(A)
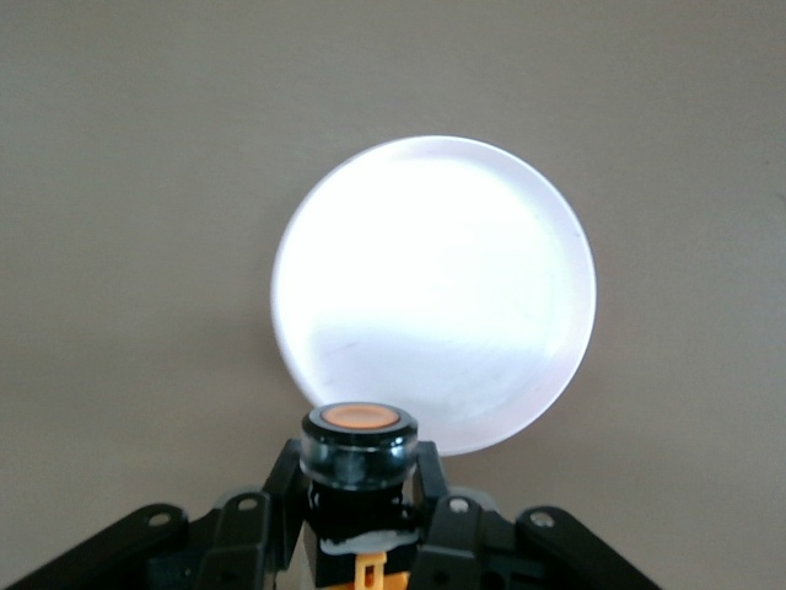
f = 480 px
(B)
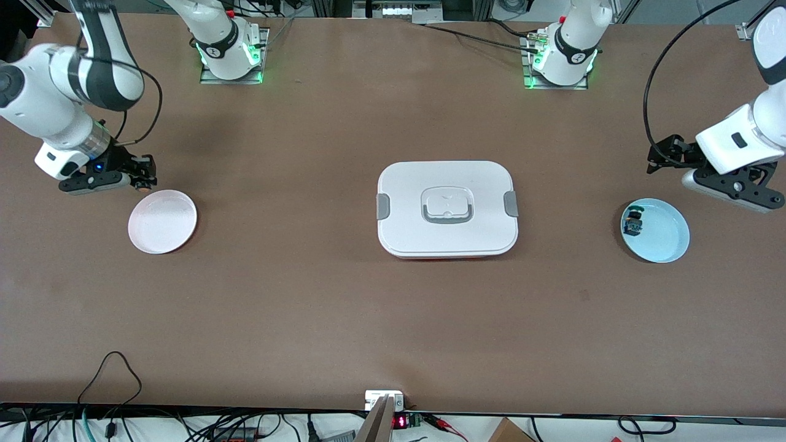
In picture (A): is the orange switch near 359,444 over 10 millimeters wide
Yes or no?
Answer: Yes.
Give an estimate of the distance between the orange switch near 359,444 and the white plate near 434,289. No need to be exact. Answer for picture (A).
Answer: approx 176 millimeters
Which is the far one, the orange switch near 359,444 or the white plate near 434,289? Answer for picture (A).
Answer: I think the white plate.
